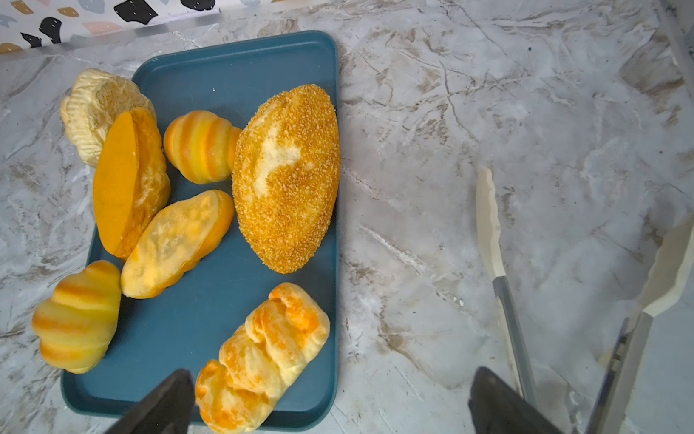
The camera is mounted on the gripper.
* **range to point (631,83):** 11.1 inches.
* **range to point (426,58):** 12.6 inches.
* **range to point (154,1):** 15.7 inches.
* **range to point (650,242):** 9.5 inches.
